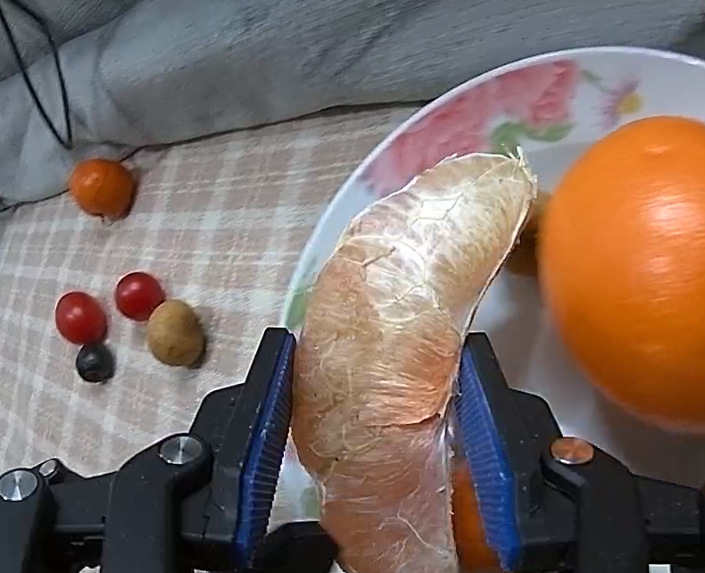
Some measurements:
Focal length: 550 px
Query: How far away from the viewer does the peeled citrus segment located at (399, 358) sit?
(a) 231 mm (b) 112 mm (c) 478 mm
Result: b
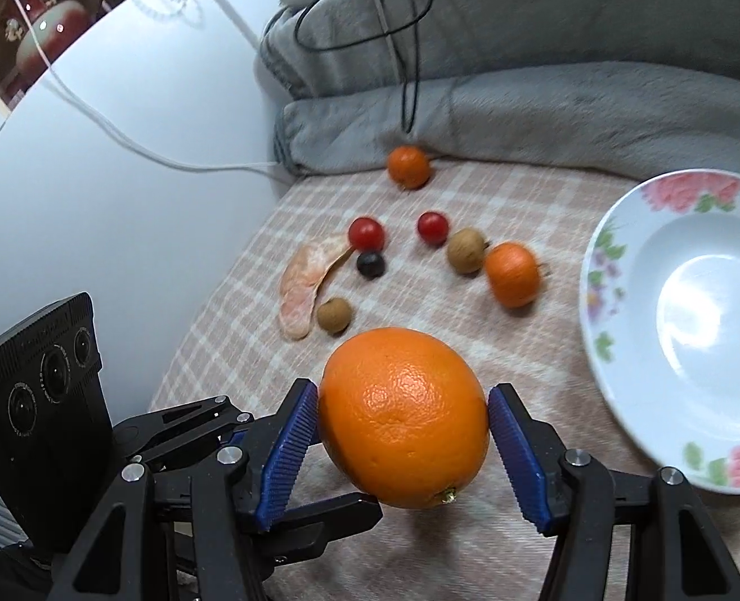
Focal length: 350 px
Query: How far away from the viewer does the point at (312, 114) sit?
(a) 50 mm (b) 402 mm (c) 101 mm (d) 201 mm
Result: b
